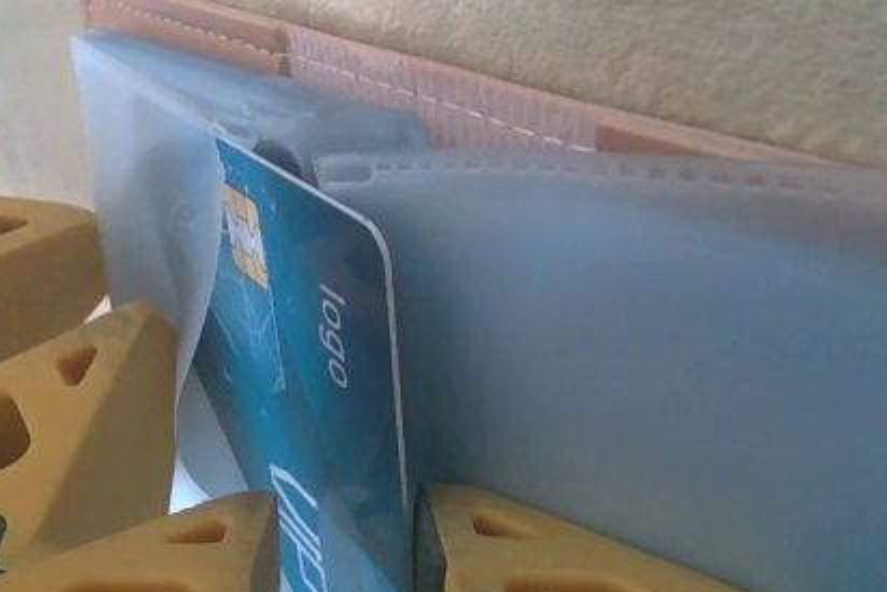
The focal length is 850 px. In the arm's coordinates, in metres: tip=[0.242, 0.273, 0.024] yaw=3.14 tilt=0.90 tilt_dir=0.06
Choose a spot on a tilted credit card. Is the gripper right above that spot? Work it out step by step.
Tilted credit card: pixel (311, 354)
Where the gripper would land: (364, 518)
Gap right in the image: about -0.008 m
Gap up in the image: about 0.018 m
Image right, in the arm's axes = (cos(yaw), sin(yaw)) = (cos(3.14), sin(3.14)) = (-1.000, 0.002)
Image up, in the arm's axes = (-sin(yaw), cos(yaw)) = (-0.002, -1.000)
Move = gap right * image right + gap up * image up = -0.008 * (-1.000, 0.002) + 0.018 * (-0.002, -1.000) = (0.008, -0.018) m
New position = tip + move = (0.242, 0.273) + (0.008, -0.018) = (0.250, 0.255) m
Length of the move = sqrt(0.008^2 + (-0.018)^2) = 0.01970 m
Lined up (within 0.02 m)? 0.01970 < 0.02, so yes
